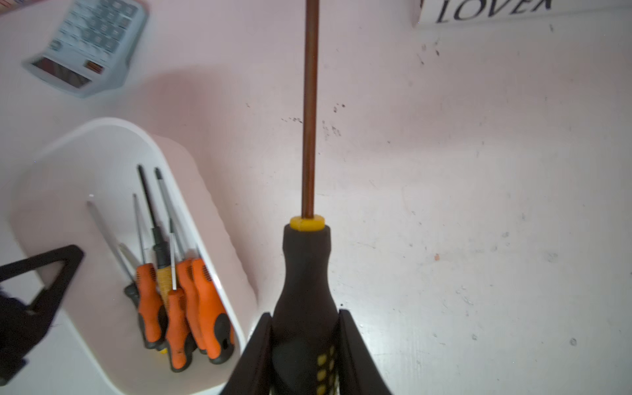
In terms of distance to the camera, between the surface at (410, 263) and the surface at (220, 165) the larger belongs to the surface at (220, 165).
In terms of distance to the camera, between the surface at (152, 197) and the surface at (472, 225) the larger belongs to the surface at (152, 197).
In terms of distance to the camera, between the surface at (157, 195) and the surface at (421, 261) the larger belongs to the surface at (157, 195).
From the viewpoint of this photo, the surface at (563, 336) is 0.200 m away.
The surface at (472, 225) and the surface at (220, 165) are 0.283 m apart.
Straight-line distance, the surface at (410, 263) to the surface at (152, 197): 0.304 m.
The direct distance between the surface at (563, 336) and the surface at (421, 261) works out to 0.132 m.
